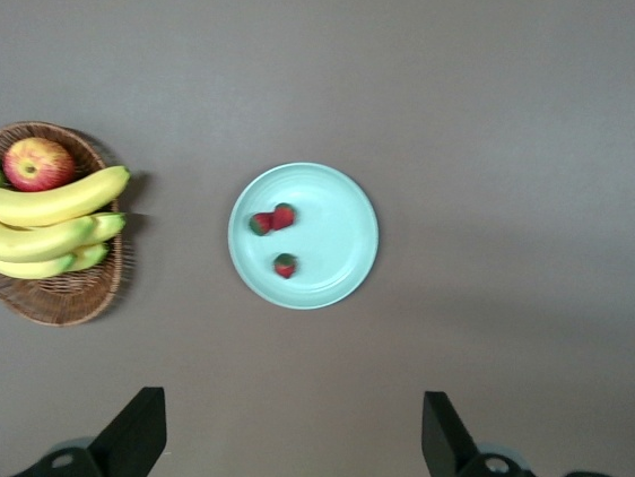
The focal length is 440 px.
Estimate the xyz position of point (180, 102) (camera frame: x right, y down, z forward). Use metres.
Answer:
(-0.183, -0.181, 0.590)

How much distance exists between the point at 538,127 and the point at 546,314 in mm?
260

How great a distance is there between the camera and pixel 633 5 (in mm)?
546

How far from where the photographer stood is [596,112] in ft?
1.86

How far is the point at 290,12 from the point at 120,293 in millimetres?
453

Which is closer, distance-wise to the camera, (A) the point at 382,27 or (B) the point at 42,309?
(A) the point at 382,27

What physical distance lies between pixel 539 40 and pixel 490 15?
0.07 metres

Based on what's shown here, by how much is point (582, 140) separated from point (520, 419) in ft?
1.34

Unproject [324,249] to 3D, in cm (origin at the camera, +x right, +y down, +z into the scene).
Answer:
(1.0, 1.5, 60.4)

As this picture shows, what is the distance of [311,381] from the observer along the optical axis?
25.42 inches

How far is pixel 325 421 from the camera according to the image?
2.149 feet

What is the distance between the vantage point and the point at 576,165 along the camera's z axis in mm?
579

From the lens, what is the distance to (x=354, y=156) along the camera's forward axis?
1.937 ft

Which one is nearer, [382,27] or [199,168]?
[382,27]

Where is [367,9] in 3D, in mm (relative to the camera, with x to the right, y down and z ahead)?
(64, -290, 561)

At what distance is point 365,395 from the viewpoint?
64.4 cm

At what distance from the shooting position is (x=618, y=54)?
1.822 ft

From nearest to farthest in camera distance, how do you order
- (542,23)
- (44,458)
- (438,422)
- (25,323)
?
(44,458)
(438,422)
(542,23)
(25,323)

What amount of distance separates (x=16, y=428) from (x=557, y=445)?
84.2 cm

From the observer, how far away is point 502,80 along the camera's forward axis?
56.7cm

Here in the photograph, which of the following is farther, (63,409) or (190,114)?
(63,409)

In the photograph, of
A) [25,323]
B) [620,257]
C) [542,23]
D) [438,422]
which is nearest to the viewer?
[438,422]

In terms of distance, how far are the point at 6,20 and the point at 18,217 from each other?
26.9 cm
